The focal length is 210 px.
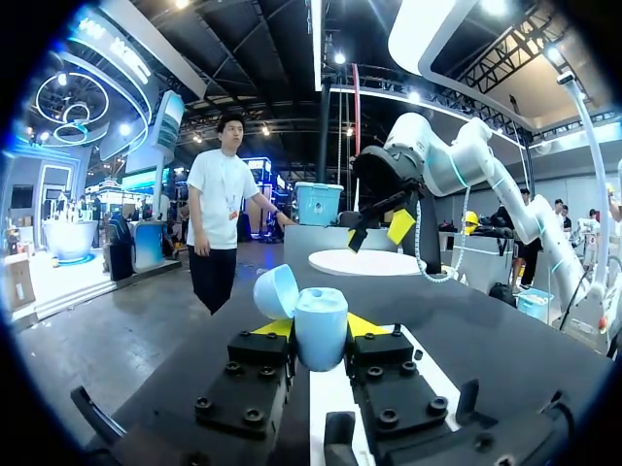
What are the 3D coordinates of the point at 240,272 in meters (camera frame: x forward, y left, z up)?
(2.764, 1.148, -0.498)

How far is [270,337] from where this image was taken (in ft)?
0.258

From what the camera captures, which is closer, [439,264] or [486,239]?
[439,264]

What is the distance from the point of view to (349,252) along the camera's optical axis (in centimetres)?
129.6

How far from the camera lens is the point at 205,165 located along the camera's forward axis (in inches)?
40.61

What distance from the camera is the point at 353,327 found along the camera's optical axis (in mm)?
92

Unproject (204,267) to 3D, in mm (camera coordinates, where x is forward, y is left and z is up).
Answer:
(1042, 669, -172)

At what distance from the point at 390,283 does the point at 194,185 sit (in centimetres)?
111.6

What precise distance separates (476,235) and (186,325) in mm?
2827

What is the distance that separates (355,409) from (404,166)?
0.337 metres

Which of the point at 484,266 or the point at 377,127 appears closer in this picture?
the point at 484,266

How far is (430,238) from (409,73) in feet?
10.499

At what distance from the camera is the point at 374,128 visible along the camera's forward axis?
5087 mm

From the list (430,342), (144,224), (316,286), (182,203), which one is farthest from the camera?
(182,203)

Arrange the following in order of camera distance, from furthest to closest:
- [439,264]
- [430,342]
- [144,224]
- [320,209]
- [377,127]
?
1. [377,127]
2. [144,224]
3. [320,209]
4. [439,264]
5. [430,342]

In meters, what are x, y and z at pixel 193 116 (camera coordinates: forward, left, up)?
(4.496, 3.810, 3.644)

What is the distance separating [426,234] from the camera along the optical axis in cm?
100.8

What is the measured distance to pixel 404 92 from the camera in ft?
8.745

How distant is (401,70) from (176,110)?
12.169 ft

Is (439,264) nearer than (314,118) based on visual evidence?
Yes

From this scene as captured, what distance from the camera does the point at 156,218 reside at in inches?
99.27

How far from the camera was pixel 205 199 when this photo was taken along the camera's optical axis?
106.0 cm

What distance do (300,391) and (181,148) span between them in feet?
23.168
